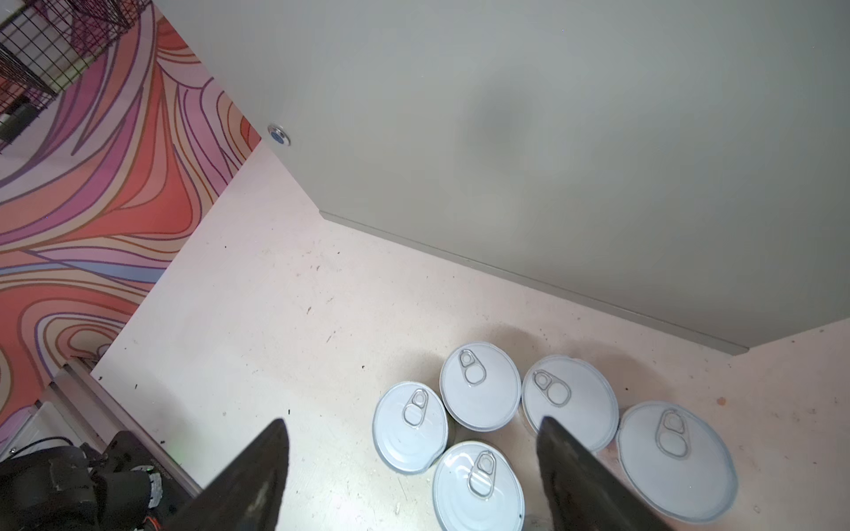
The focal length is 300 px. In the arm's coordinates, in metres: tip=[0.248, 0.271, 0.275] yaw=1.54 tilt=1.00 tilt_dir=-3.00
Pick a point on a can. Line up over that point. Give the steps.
Can: at (479, 375)
Spot straight below the gripper: (463, 439)
Offset right in the image ≈ 0.020 m
Offset up in the image ≈ 0.051 m
Image right, in the arm's axes = (cos(yaw), sin(yaw)) = (cos(1.54), sin(1.54)) = (0.031, 1.000)
Image up, in the arm's axes = (-sin(yaw), cos(yaw)) = (-1.000, 0.031)
Move = offset right × image right + offset up × image up = 0.020 × (0.031, 1.000) + 0.051 × (-1.000, 0.031) = (-0.050, 0.022) m
Goal = tip + move = (0.248, 0.271) + (-0.050, 0.022) = (0.198, 0.293) m
Distance to move = √((-0.050)² + 0.022²) = 0.055 m
Already lined up (within 0.02 m)? 0.055 ≥ 0.02, so no
